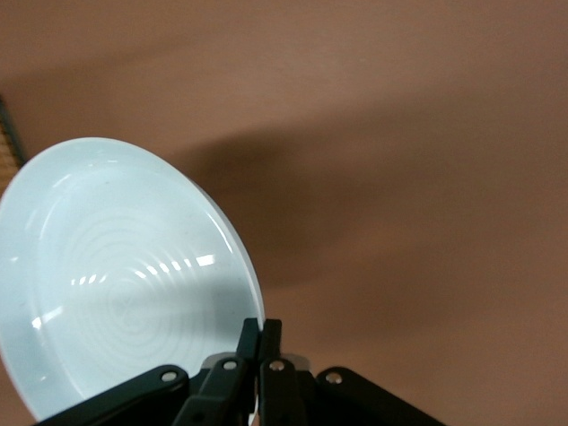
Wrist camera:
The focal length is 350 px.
how much deeper in the frame is pixel (248,72) than pixel (144,344)
A rough figure will do. Use a full sentence. -> Pixel (248,72) is farther from the camera than pixel (144,344) by 19 centimeters.
How far is the plate located at (114,275) from where the picture was taken? A rough figure will do. Use a full sentence. -> From the viewpoint of this photo, the plate located at (114,275) is 19 centimeters away.
What's the distance to pixel (253,20) from the camera position? A rough figure will do. Use a full sentence. -> Looking through the camera, pixel (253,20) is about 37 centimeters away.
